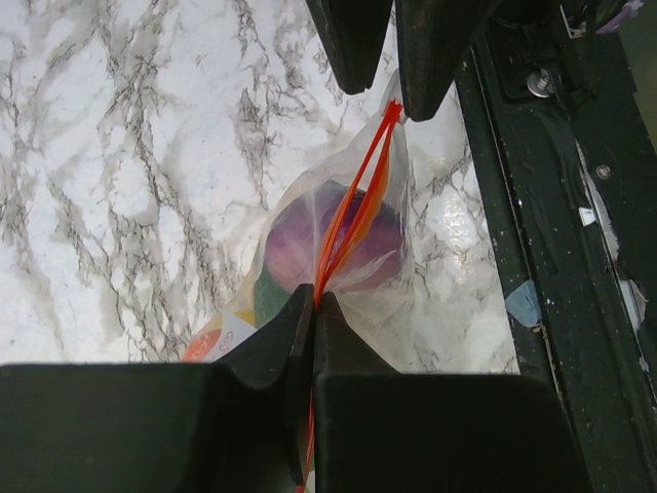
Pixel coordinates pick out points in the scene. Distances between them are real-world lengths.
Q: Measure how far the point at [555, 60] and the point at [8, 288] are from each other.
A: about 56.8 cm
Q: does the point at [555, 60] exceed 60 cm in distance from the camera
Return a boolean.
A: false
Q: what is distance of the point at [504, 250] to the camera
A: about 34.9 cm
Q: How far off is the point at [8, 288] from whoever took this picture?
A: about 39.1 cm
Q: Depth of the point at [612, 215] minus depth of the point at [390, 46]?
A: about -6.7 cm
